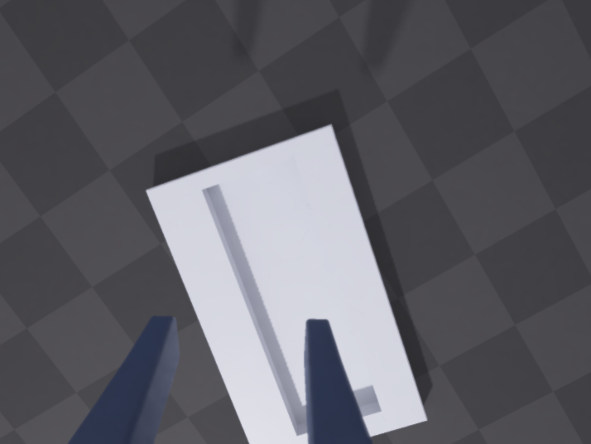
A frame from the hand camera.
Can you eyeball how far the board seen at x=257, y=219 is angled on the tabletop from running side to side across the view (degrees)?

71 deg

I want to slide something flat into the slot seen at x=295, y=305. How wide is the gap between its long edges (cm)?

3.5 cm

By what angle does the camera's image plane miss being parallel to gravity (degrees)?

79 deg

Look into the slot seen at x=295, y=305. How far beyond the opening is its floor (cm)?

0.7 cm

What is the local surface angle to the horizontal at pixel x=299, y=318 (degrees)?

0 deg

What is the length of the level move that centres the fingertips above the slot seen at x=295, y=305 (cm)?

1.6 cm

